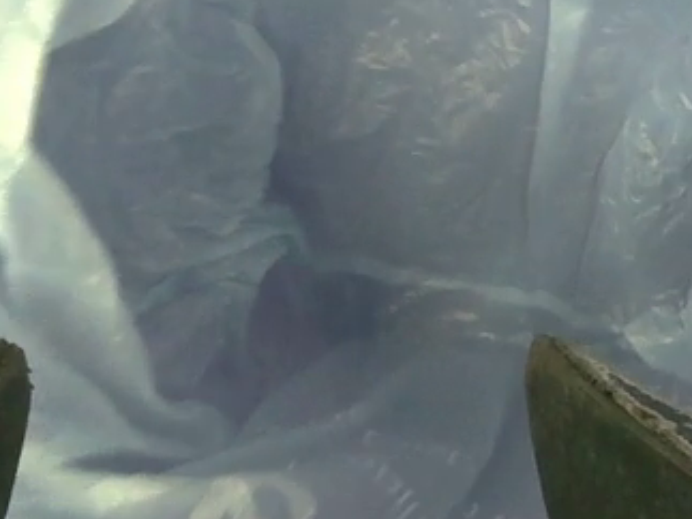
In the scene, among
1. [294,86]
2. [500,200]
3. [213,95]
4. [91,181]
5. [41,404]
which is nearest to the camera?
[41,404]

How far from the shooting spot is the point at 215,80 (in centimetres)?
27.7

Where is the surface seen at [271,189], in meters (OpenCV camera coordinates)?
(-0.028, -0.026, 0.338)

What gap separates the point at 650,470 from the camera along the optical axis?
0.335 ft

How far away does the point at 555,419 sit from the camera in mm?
137

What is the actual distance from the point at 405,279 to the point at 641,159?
11.3cm

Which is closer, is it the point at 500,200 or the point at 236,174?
the point at 236,174

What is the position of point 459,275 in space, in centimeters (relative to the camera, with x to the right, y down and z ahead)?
(4.6, 0.6, 38.5)

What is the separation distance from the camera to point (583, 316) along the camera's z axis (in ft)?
1.239

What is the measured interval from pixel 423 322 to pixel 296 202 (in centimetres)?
8.0

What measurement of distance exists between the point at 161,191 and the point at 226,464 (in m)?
0.083

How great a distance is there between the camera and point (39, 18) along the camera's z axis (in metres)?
0.200

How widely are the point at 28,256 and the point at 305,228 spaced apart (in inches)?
6.71

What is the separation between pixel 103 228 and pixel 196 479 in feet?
0.237

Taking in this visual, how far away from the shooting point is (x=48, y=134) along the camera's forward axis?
212 mm

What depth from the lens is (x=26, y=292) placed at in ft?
0.677

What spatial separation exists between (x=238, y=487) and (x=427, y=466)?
0.281ft

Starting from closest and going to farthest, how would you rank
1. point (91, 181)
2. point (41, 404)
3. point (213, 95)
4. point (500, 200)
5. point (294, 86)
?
point (41, 404), point (91, 181), point (213, 95), point (294, 86), point (500, 200)

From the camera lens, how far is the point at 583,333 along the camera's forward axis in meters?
0.379

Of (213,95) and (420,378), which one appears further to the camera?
(420,378)

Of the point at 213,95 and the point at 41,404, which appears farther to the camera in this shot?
the point at 213,95

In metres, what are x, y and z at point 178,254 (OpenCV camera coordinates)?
(-0.053, -0.002, 0.288)

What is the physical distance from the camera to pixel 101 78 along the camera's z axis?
23.4cm
